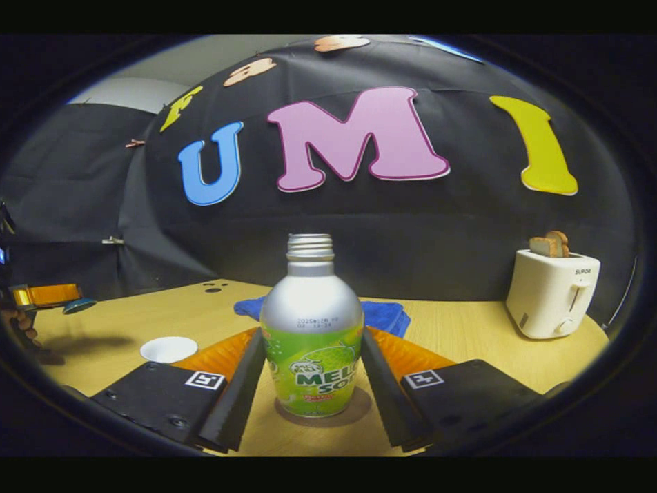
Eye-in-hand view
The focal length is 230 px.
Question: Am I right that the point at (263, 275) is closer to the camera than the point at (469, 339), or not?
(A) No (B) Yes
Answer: (A)

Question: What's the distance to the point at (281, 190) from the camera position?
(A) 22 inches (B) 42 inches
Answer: (A)

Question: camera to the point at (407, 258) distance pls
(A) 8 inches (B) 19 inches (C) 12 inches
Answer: (B)

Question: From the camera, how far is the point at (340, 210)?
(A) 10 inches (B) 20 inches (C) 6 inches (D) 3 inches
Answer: (B)

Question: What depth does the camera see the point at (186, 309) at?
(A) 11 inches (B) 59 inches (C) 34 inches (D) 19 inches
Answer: (D)

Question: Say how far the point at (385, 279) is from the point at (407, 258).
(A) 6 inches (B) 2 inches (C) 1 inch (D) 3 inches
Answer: (D)

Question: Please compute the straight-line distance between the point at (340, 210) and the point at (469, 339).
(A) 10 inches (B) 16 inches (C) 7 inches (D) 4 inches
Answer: (B)

